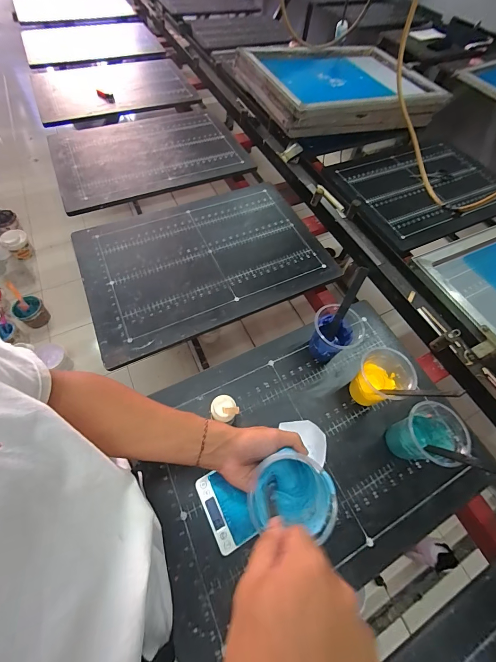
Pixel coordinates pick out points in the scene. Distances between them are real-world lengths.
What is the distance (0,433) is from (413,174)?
3.754ft

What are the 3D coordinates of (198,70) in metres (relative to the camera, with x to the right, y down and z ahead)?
(-0.206, -1.077, 1.050)

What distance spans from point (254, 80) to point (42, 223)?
1504mm

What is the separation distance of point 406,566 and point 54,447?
1.33 meters

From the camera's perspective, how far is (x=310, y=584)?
0.20 metres

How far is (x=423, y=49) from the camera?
4.305 ft

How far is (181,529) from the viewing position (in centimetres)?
51.1

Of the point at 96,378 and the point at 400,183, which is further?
the point at 400,183

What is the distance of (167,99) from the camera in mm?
1052

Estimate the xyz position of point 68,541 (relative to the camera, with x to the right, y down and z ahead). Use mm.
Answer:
(-154, 172, 280)

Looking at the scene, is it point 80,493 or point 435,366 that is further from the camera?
point 435,366

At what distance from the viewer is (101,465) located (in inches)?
13.47

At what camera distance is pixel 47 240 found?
5.468ft

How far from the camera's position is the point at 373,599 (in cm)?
113.7

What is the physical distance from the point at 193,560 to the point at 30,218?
2.03m

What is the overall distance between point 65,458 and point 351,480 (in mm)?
459

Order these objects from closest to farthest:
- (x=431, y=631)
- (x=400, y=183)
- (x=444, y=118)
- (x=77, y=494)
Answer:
(x=77, y=494) → (x=431, y=631) → (x=400, y=183) → (x=444, y=118)

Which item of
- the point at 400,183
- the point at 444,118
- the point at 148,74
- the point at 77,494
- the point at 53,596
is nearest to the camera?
the point at 53,596

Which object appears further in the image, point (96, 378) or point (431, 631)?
point (431, 631)

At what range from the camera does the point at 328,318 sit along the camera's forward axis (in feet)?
1.98

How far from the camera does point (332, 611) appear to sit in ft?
0.65

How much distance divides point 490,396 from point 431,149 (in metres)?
0.84

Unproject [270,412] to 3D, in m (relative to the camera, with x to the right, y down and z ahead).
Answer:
(0.041, 0.141, 0.601)
